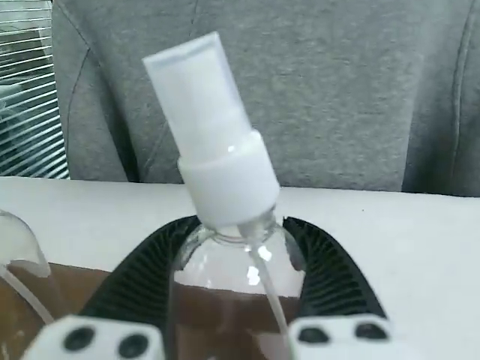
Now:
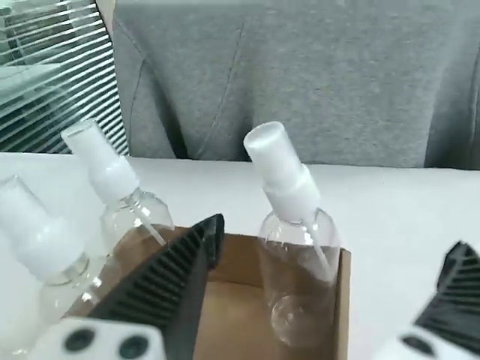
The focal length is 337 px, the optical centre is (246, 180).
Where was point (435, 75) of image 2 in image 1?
[417, 60]
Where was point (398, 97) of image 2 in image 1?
[376, 83]
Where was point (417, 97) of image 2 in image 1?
[398, 85]
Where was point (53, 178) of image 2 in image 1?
out of view
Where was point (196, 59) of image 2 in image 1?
[142, 43]
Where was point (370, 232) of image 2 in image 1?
hidden
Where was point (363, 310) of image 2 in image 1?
out of view
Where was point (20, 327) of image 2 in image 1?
out of view
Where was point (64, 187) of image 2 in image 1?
out of view
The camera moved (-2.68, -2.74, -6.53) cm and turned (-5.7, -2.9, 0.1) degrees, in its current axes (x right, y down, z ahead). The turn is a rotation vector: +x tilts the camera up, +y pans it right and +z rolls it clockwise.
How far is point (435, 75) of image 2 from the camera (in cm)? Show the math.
Match in image 1: (417, 60)
Lens distortion: small
Corrected for the turn = (417, 60) rotated by (5.7, 2.9, -0.1) degrees = (447, 16)
Shift in y = 16 - 75 = -59 px
Pixels from centre = 16 - 180 = -164 px
Depth = (focal length · move down - pixels from centre · move ahead) / shift = (337 · (-2.74) - (-164) · (-6.53)) / (-59) = (-923.38 - 1070.92) / (-59) = -1994.3 / (-59) = 33.8 cm
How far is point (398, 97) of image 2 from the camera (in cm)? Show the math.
Match in image 1: (376, 83)
Lens distortion: small
Corrected for the turn = (376, 83) rotated by (5.7, 2.9, -0.1) degrees = (401, 43)
Shift in y = 43 - 97 = -54 px
Pixels from centre = 43 - 180 = -137 px
Depth = (focal length · move down - pixels from centre · move ahead) / shift = (337 · (-2.74) - (-137) · (-6.53)) / (-54) = (-923.38 - 894.61) / (-54) = -1817.99 / (-54) = 33.7 cm
